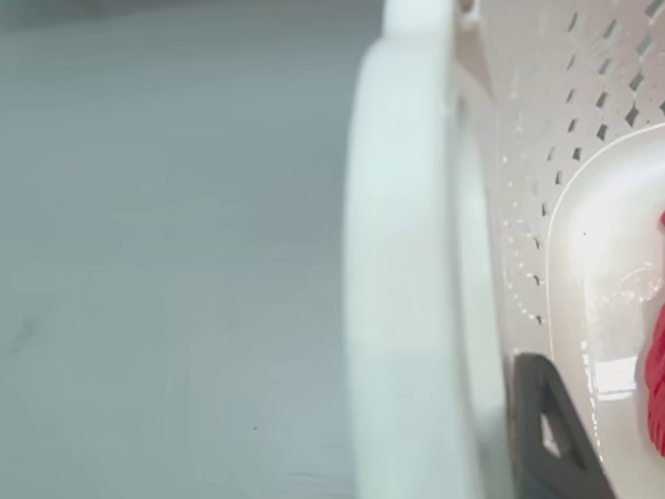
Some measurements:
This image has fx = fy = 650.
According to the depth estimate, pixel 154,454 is 9.9 inches from the camera.
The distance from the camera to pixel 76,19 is 11.5 inches.
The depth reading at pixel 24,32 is 11.7 inches.
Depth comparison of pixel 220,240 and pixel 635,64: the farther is pixel 220,240.
